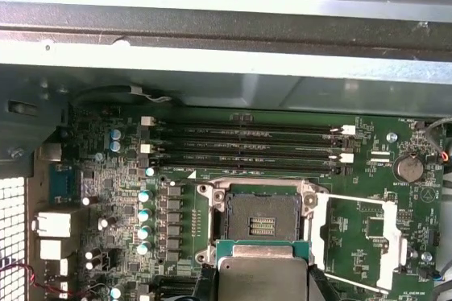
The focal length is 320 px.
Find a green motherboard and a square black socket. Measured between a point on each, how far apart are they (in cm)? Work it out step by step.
Green motherboard: at (109, 238), depth: about 25.6 cm
Square black socket: at (262, 226), depth: about 25.3 cm
Difference across the image: about 12.3 cm
Depth difference = 25.6 - 25.3 = 0.3 cm
Total distance = sqrt(difference across the image^2 + depth difference^2) = sqrt(12.3^2 + 0.3^2) = 12.3 cm
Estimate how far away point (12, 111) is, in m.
0.164
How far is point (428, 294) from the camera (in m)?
0.261
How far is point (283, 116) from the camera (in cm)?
25.0
